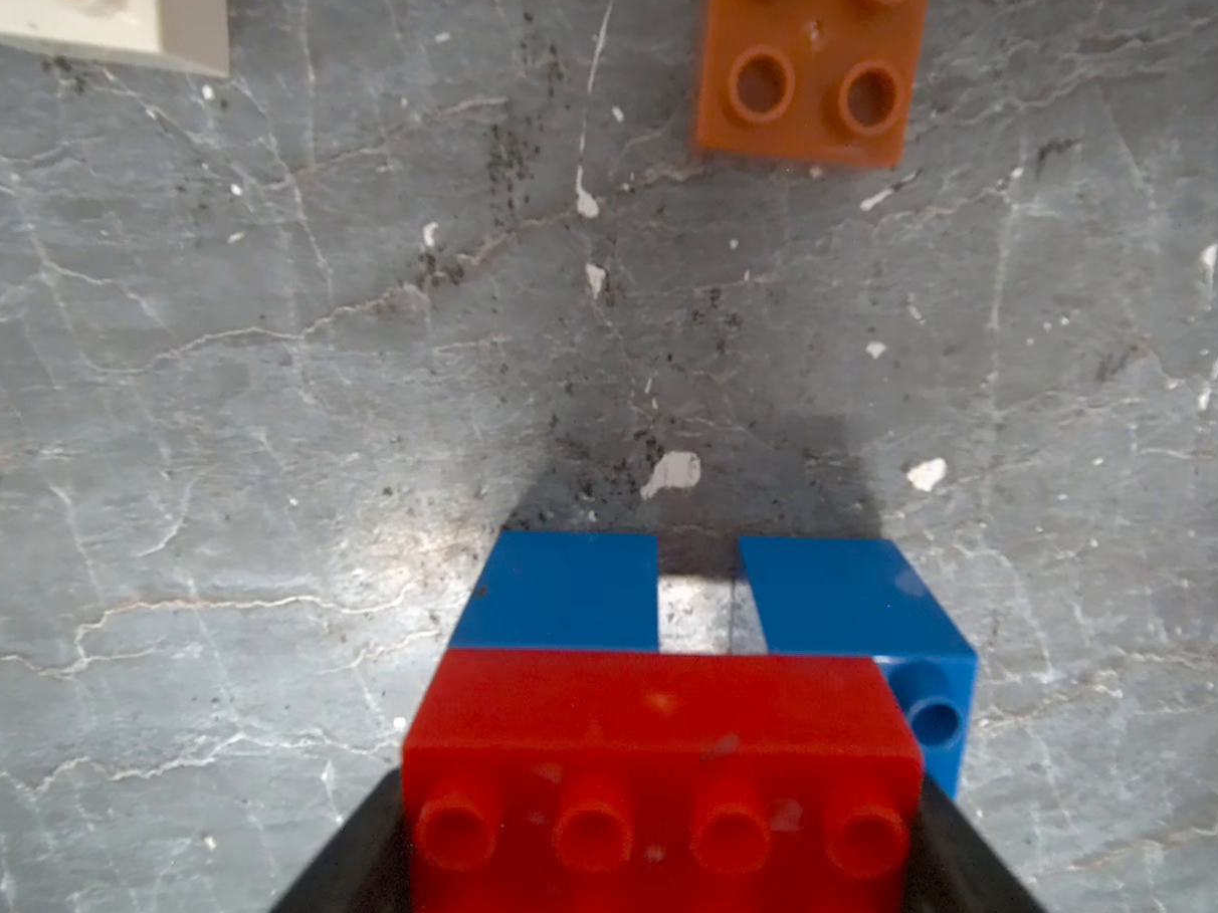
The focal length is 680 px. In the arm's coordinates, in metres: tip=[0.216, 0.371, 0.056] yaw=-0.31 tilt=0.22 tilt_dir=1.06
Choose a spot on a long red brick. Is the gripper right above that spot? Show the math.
Long red brick: at (658, 793)
Going straight down, the gripper lands at: (668, 802)
Gap right in the picture ≈ -0.001 m
Gap up in the picture ≈ 0.011 m
Picture right, in the arm's axes = (cos(yaw), sin(yaw)) = (cos(-0.31), sin(-0.31)) = (0.952, -0.305)
Picture up, in the arm's axes = (-sin(yaw), cos(yaw)) = (0.305, 0.952)
Move = gap right × picture right + gap up × picture up = -0.001 × (0.952, -0.305) + 0.011 × (0.305, 0.952) = (0.002, 0.011) m
Goal = tip + move = (0.216, 0.371) + (0.002, 0.011) = (0.218, 0.382) m
Distance to move = √(0.002² + 0.011²) = 0.011 m
Lined up (within 0.02 m)? 0.011 < 0.02, so yes
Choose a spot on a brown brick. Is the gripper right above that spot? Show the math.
Brown brick: at (815, 27)
Going straight down, the gripper lands at: (668, 802)
Gap right in the picture ≈ 0.023 m
Gap up in the picture ≈ 0.100 m
Picture right, in the arm's axes = (cos(yaw), sin(yaw)) = (cos(-0.31), sin(-0.31)) = (0.952, -0.305)
Picture up, in the arm's axes = (-sin(yaw), cos(yaw)) = (0.305, 0.952)
Move = gap right × picture right + gap up × picture up = 0.023 × (0.952, -0.305) + 0.100 × (0.305, 0.952) = (0.052, 0.088) m
Goal = tip + move = (0.216, 0.371) + (0.052, 0.088) = (0.268, 0.459) m
Distance to move = √(0.052² + 0.088²) = 0.102 m
Lined up (within 0.02 m)? 0.102 ≥ 0.02, so no
